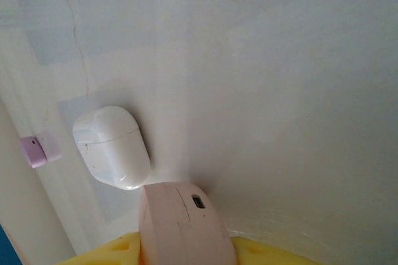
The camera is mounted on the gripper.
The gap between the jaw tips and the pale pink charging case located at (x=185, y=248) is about 2.3 centimetres.
